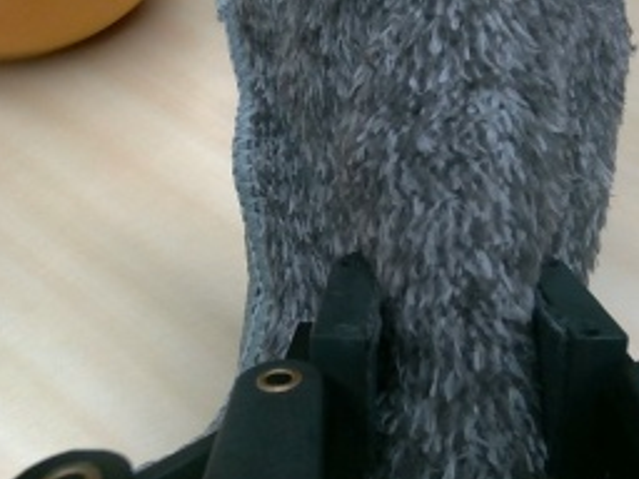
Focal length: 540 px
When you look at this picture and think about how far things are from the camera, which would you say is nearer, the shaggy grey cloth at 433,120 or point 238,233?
shaggy grey cloth at 433,120

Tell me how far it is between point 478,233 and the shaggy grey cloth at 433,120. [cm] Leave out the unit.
2

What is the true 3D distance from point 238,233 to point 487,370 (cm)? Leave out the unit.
15

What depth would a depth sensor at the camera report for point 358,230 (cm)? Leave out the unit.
9

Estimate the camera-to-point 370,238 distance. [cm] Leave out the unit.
9

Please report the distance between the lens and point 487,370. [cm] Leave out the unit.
7

